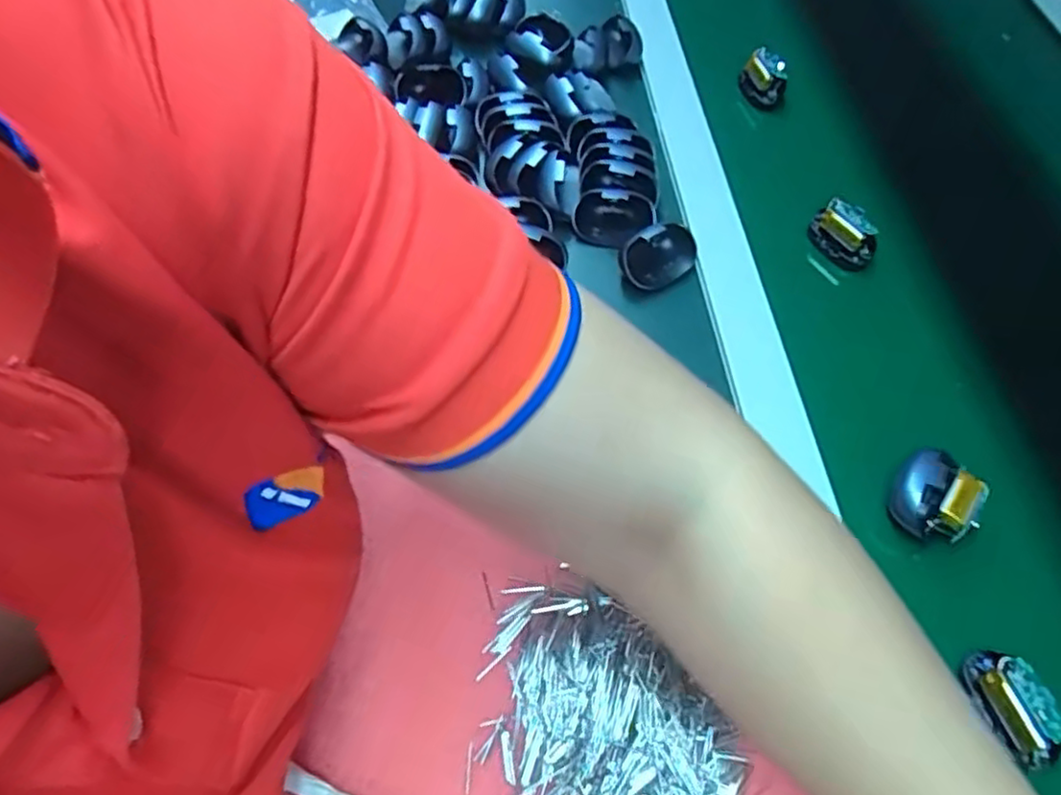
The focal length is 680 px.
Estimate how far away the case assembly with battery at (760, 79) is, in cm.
60.4
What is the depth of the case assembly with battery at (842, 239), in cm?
50.5
